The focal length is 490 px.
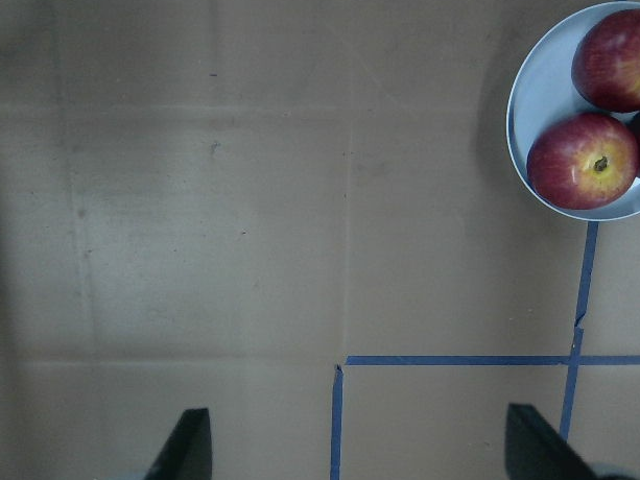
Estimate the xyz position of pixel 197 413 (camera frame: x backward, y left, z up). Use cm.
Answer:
(-13.9, 3.5, -5.0)

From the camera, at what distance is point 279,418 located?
1.617 ft

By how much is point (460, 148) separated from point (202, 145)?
0.764ft

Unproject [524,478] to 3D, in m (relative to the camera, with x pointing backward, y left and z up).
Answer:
(-0.132, -0.056, -0.065)

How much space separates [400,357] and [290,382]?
112 mm

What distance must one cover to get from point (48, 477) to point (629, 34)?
26.10 inches

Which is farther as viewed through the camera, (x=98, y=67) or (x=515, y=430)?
(x=98, y=67)

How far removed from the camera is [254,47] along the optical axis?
1.369ft

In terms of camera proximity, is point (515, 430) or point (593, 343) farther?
point (593, 343)

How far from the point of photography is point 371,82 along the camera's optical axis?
0.43m

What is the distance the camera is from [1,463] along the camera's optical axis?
19.44 inches

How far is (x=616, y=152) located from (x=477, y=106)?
0.387 feet

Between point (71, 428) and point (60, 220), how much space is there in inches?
8.43

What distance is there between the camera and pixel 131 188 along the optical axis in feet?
1.44

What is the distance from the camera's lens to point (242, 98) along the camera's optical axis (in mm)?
426

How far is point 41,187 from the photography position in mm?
437

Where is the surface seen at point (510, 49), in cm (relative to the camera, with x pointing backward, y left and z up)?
(-42.2, -16.5, 16.6)

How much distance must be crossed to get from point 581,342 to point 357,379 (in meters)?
0.23

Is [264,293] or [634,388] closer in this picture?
[264,293]

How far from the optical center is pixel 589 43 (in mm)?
380

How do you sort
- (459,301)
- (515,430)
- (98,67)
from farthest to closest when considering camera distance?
(459,301), (98,67), (515,430)

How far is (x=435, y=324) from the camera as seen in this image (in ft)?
1.56

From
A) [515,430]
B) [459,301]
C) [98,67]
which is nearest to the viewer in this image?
[515,430]
